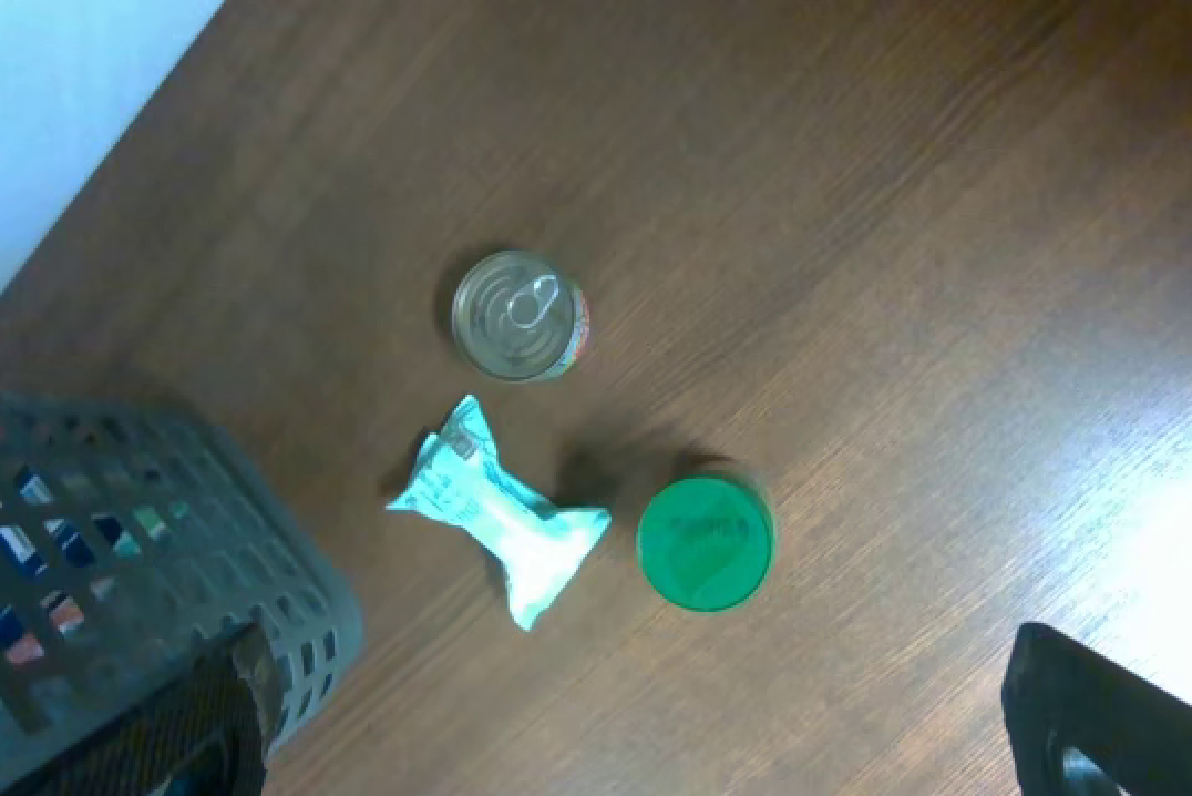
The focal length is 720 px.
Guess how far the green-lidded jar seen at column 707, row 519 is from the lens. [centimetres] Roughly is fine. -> 35
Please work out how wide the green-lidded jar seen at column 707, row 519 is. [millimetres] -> 65
